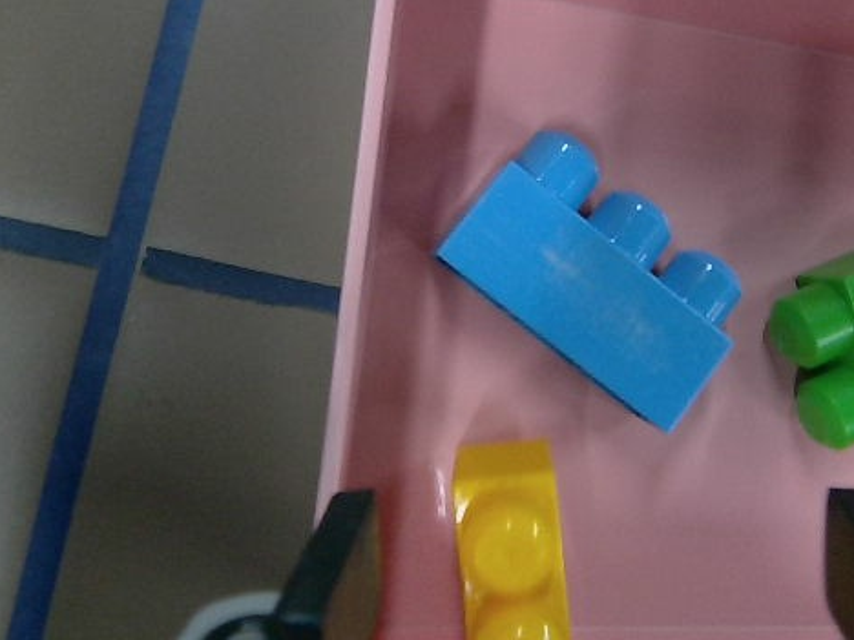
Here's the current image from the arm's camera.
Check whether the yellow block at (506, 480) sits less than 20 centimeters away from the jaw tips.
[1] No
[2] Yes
2

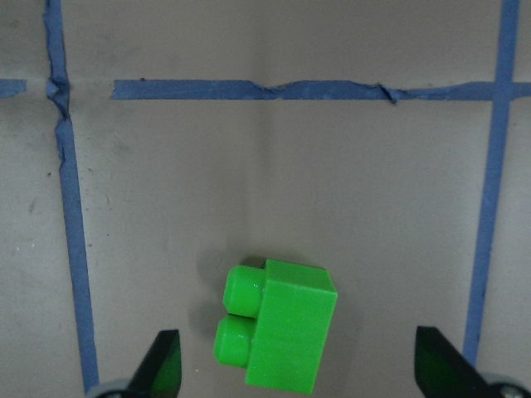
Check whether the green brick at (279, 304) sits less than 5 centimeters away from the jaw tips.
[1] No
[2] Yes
2

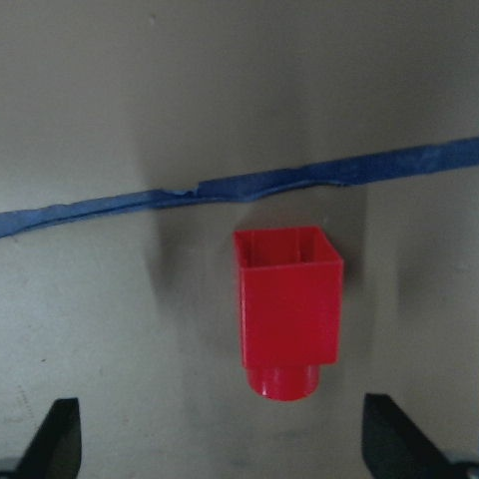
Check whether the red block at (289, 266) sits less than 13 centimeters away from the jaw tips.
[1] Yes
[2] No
1

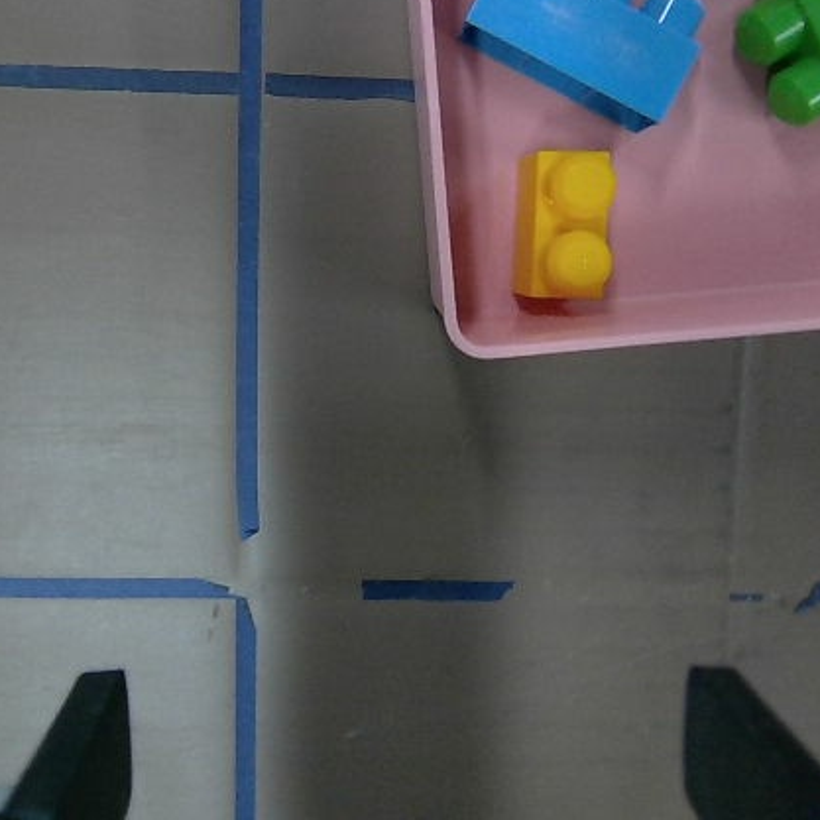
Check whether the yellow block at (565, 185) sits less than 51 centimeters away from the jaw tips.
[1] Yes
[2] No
1

